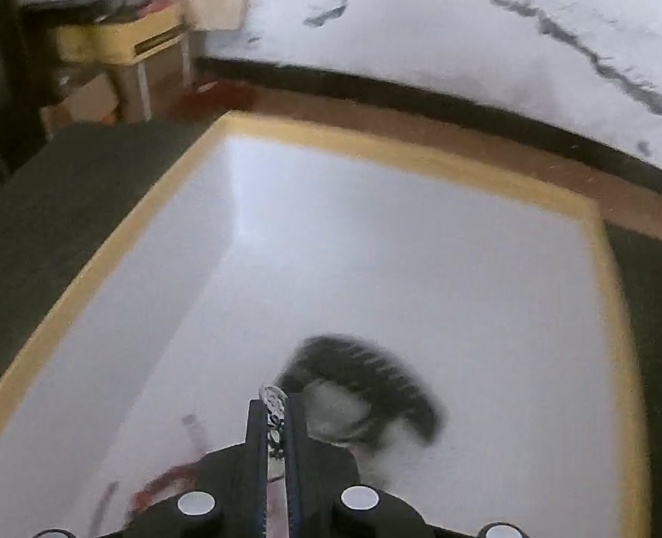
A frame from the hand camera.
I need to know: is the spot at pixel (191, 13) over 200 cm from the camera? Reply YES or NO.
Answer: NO
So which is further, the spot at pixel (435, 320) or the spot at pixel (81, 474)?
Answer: I'd go with the spot at pixel (435, 320).
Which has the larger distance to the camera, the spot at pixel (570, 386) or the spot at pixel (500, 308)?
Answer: Farther: the spot at pixel (500, 308)
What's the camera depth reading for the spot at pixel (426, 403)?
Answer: It's 21.4 cm away.
